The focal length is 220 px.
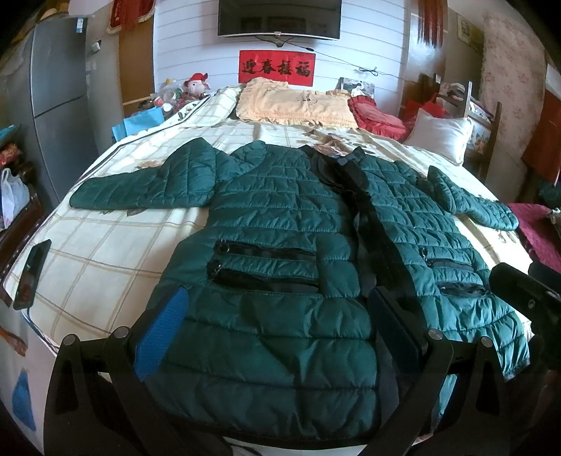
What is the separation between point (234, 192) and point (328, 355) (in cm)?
26.9

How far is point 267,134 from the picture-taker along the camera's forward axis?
25.89 inches

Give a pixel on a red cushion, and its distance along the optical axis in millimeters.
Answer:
[379,119], 982 millimeters

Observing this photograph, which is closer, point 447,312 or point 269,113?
point 447,312

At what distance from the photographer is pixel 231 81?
3.811 feet

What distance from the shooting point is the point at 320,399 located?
0.12m

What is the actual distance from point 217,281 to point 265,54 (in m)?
1.44

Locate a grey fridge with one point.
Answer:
[53, 105]

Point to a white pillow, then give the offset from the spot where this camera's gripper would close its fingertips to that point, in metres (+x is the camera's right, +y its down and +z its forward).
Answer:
(438, 137), offset (0.821, -0.503, 0.666)

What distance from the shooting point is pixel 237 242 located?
9.57 inches

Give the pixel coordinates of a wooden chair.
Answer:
(480,116)

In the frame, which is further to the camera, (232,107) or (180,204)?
(232,107)

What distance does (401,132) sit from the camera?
0.97 meters

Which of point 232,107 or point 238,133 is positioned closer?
point 238,133

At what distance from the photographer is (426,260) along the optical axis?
234 millimetres

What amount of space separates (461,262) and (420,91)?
4.928ft

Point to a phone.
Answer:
[32,274]

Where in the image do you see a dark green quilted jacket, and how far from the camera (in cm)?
(281, 225), 27.2 cm

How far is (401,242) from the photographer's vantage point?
0.26m

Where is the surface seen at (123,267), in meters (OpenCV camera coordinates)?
(-0.213, 0.053, 0.240)

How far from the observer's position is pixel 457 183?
53.5 centimetres

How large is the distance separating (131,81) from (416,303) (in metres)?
1.93

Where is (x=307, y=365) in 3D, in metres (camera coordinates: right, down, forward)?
(0.022, 0.101, 0.136)
